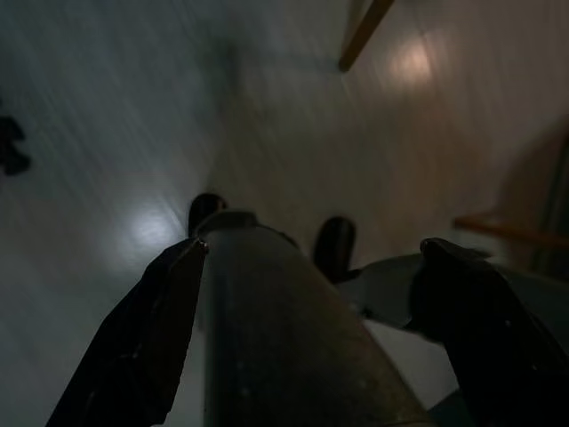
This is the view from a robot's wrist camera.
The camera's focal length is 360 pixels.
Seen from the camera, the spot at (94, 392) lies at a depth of 6.1 centimeters.
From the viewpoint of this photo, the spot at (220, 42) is 55.2 centimeters away.
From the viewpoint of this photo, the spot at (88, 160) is 53.3 centimeters away.
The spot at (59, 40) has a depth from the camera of 48.6 centimeters.
